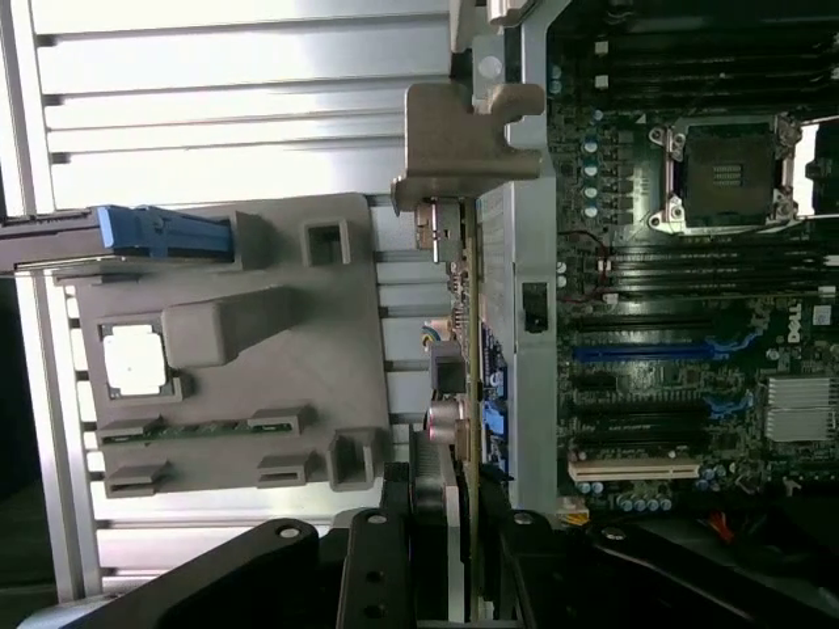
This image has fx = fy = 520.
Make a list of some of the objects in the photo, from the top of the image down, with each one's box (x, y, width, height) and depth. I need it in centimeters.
1. computer motherboard: [547, 9, 292, 505], 34.1 cm
2. silver heatsink: [766, 376, 73, 67], 34.7 cm

